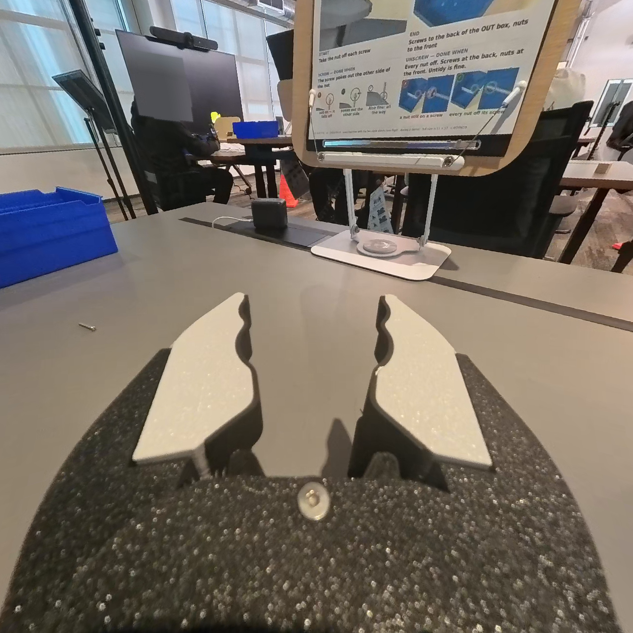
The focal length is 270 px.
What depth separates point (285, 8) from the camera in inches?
187.59

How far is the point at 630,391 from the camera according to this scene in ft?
0.775

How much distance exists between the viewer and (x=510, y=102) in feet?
0.978

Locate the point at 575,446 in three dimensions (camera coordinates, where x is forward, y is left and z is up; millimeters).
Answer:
(198, -190, -95)

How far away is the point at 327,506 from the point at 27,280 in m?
0.624

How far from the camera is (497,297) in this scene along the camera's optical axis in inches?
14.41

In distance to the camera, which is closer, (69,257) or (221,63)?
(69,257)

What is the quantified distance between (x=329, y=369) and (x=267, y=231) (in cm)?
44.7

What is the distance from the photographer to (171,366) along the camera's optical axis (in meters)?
0.083

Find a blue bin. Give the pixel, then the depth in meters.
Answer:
[47, 234], 0.435 meters

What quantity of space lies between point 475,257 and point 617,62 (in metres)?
7.251

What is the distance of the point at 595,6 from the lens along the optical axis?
14.100 ft

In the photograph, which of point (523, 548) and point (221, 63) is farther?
point (221, 63)

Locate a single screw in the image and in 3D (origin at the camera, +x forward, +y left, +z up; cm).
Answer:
(87, 327), at (32.8, 28.1, -1.2)

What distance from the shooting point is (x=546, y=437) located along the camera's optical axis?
0.670ft

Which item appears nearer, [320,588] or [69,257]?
[320,588]

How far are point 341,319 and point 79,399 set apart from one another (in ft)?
0.890

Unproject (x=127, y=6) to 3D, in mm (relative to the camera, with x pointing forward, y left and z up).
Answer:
(3777, 2690, 4405)

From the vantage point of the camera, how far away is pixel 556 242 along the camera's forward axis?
7.796ft

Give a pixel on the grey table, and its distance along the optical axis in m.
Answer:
(515, 359), 0.271 m
